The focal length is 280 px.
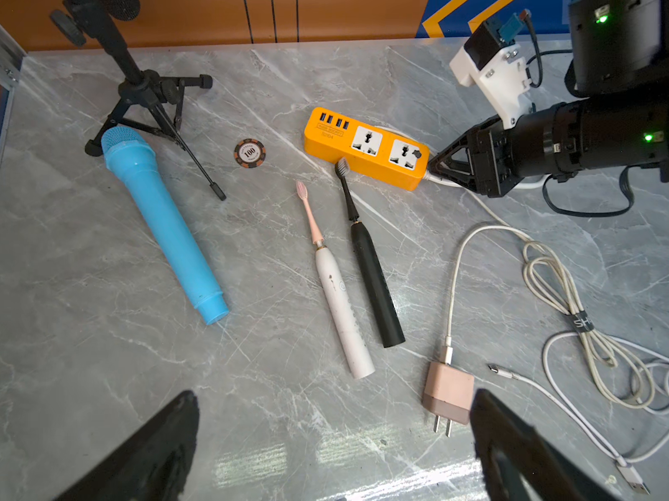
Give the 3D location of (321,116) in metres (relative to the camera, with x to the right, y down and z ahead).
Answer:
(-0.016, -0.161, 0.358)

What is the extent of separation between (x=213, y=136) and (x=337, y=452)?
0.376 metres

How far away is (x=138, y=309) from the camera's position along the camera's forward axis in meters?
0.303

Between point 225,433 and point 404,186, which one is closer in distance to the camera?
point 225,433

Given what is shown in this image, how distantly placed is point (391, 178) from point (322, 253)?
0.438ft

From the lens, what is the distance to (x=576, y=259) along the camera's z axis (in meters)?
0.366

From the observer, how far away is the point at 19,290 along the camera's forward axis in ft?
0.977

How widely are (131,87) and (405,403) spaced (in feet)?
1.329

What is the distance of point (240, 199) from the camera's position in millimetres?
347

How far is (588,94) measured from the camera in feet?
0.692

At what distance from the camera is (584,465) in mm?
300

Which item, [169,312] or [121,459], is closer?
[121,459]

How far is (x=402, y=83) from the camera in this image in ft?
1.390

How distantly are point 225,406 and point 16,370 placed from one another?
0.205 metres

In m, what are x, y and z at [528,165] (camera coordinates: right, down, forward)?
(0.185, -0.076, 0.265)

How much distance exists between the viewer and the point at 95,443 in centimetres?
26.9

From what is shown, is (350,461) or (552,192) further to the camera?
(552,192)
